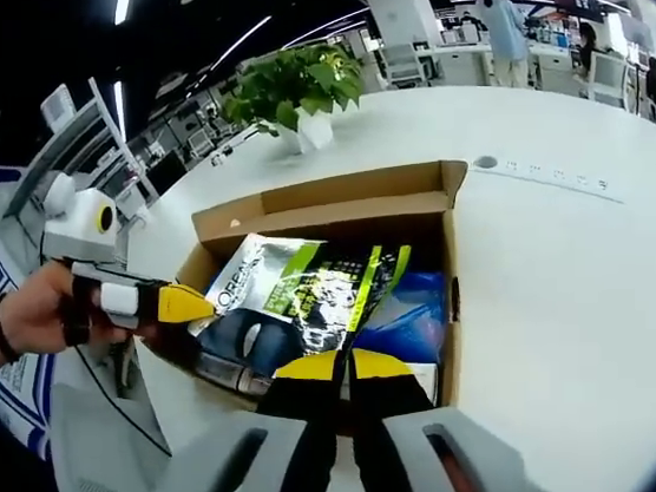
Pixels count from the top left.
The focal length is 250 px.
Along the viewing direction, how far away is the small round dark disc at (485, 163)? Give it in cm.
32.4 cm
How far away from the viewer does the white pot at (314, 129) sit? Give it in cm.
59.9 cm
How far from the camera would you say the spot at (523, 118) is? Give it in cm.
37.7 cm
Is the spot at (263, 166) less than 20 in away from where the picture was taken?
no
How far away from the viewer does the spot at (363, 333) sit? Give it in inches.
6.3 in
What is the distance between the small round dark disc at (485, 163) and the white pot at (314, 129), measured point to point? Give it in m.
0.434 m
